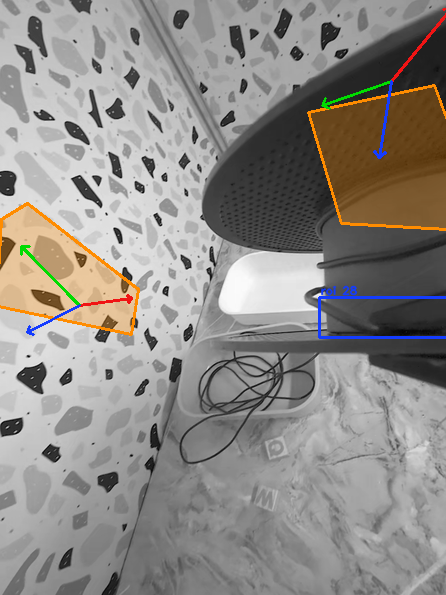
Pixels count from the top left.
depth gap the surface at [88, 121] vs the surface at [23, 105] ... 0.095 metres
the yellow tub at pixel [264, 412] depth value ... 0.425 metres
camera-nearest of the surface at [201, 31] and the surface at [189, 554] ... the surface at [189, 554]
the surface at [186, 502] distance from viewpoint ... 0.453 metres
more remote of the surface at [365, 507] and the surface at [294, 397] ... the surface at [294, 397]
